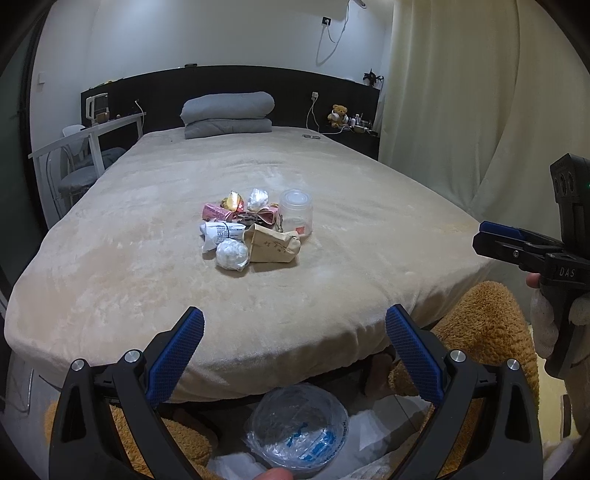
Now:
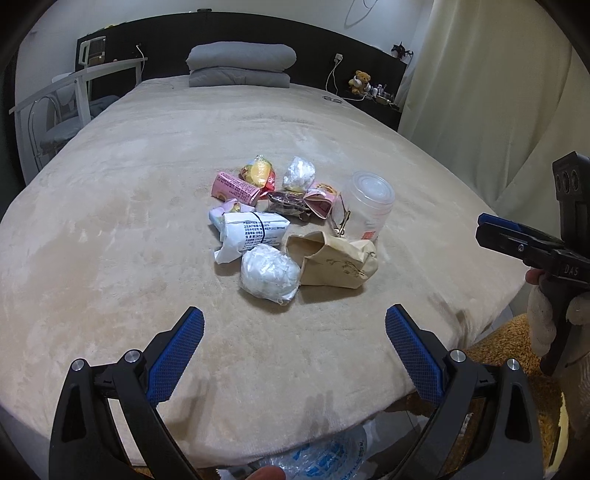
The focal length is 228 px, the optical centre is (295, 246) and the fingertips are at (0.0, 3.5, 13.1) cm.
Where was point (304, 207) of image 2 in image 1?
[256, 218]
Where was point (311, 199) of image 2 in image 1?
[261, 212]
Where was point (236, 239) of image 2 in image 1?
[212, 235]
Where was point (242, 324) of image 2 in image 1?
[215, 282]
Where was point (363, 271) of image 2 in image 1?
[289, 248]
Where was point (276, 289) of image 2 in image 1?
[233, 260]
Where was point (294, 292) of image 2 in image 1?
[245, 263]
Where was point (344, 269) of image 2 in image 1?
[276, 248]
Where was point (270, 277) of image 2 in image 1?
[228, 252]
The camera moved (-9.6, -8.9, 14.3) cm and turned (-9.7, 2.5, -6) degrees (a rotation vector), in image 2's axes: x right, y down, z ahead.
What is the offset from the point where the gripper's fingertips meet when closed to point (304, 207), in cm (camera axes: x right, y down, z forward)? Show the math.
In image 1: (256, 218)
Lens distortion: small
Without the rotation = (256, 218) rotated by (9.7, -2.5, 6) degrees = (249, 173)
Parallax in x = 249 - 304 = -55 px
Pixels from centre = 249 - 295 = -46 px
Depth = (focal length * move right - pixels from centre * move ahead) / parallax = (228 * (-9.6) - (-46) * 14.3) / (-55) = (-2188.8 - (-657.8)) / (-55) = -1531 / (-55) = 27.8 cm
Right of the camera = (x - centre x) * depth / focal length = (304 - 295) * 27.8 / 228 = 1.1 cm
Down from the camera = (y - centre y) * depth / focal length = (207 - 246) * 27.8 / 228 = -4.8 cm
From the fingertips = (right, down, depth) - fingertips = (1.1, -4.8, 27.8) - (0.0, 3.5, 13.1) = (1.1, -8.3, 14.7) cm
If I closed now, would that point be between the fingertips? no
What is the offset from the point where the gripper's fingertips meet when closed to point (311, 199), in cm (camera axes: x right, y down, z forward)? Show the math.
In image 1: (261, 212)
Lens distortion: small
Without the rotation = (261, 212) rotated by (9.7, -2.5, 6) degrees = (255, 167)
Parallax in x = 255 - 311 = -56 px
Pixels from centre = 255 - 295 = -40 px
Depth = (focal length * move right - pixels from centre * move ahead) / parallax = (228 * (-9.6) - (-40) * 14.3) / (-56) = (-2188.8 - (-572)) / (-56) = -1616.8 / (-56) = 28.9 cm
Right of the camera = (x - centre x) * depth / focal length = (311 - 295) * 28.9 / 228 = 2.0 cm
Down from the camera = (y - centre y) * depth / focal length = (199 - 246) * 28.9 / 228 = -6.0 cm
From the fingertips = (right, down, depth) - fingertips = (2.0, -6.0, 28.9) - (0.0, 3.5, 13.1) = (2.0, -9.5, 15.8) cm
If I closed now, would that point be between the fingertips? no
